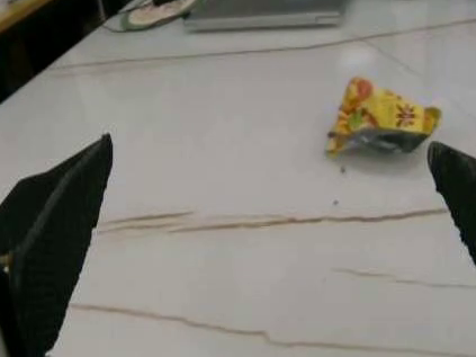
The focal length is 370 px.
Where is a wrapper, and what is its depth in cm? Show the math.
Location: (380, 118)
Endpoints: (338, 113), (418, 145)
Size in the image = √((418 - 338)² + (145 - 113)²) = 86 px
Real size ≈ 8.8 cm
Distance from the camera = focal length × real size / size in the image = 370 × 8.8 / 86 = 37.9 cm
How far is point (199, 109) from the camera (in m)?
0.52
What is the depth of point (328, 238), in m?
0.32
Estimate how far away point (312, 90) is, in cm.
48.1
